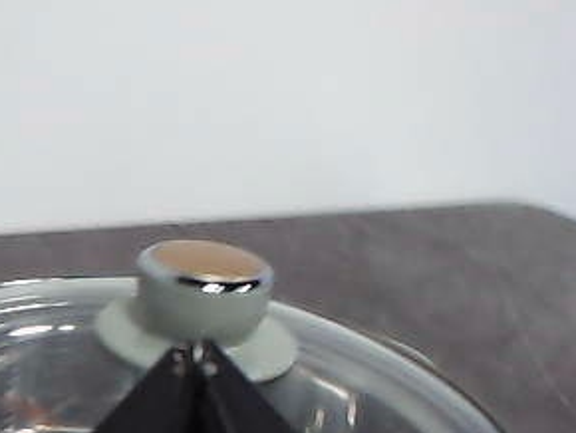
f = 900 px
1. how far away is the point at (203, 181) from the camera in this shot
90.2 cm from the camera.
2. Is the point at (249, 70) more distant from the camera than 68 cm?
Yes
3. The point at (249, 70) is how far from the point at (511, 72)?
Best guess: 33.3 cm.
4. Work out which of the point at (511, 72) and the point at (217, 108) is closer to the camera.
The point at (217, 108) is closest.
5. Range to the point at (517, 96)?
Estimated at 106.3 cm.
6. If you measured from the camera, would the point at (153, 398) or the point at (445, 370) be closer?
That's the point at (153, 398).
